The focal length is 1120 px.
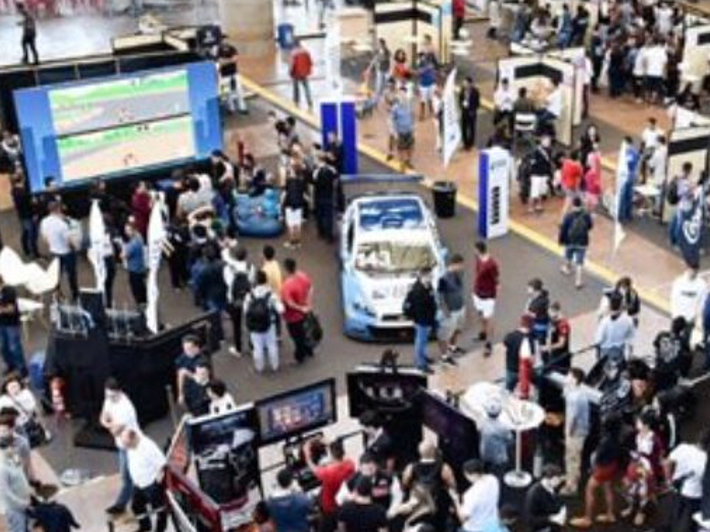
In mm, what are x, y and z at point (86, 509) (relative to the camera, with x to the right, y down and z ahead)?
(-2621, 2413, 11629)

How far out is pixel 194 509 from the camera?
960cm

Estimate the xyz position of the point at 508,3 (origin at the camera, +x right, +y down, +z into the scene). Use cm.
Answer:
(394, -674, 2861)

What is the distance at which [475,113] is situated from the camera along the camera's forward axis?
68.1 feet

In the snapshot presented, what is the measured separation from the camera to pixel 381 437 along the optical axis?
35.1 ft

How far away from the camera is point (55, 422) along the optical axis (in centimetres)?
1310

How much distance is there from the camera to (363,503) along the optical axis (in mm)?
9468

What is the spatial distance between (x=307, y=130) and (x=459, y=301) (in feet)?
29.9

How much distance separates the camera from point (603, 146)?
830 inches

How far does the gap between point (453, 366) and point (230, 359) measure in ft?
9.08

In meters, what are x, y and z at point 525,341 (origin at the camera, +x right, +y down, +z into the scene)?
(1.84, 0.82, 11.99)

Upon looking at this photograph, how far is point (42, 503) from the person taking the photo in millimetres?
10279

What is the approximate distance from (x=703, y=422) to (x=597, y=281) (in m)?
3.76

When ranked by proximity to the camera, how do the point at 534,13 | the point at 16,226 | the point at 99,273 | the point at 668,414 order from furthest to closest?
the point at 534,13, the point at 16,226, the point at 99,273, the point at 668,414

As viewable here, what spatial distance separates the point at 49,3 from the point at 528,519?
24.6 metres

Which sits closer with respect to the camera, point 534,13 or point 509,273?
point 509,273

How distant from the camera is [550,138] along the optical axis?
66.0ft

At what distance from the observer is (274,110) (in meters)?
23.4

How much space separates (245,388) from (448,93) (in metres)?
7.27

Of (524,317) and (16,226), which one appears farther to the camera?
(16,226)

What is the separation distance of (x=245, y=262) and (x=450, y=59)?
12.5 metres

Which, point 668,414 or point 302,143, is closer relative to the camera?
point 668,414

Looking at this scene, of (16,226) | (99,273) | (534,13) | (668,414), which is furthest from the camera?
(534,13)
